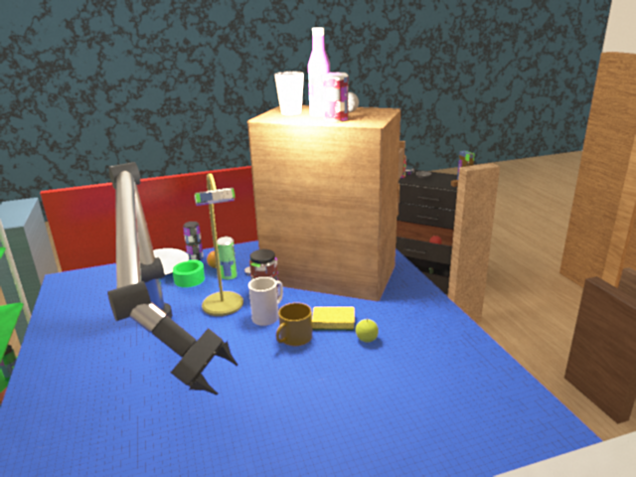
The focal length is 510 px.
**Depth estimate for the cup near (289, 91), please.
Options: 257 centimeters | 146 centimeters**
146 centimeters

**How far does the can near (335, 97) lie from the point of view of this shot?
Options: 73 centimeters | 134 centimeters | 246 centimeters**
134 centimeters

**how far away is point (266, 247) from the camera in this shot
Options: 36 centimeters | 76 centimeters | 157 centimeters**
157 centimeters

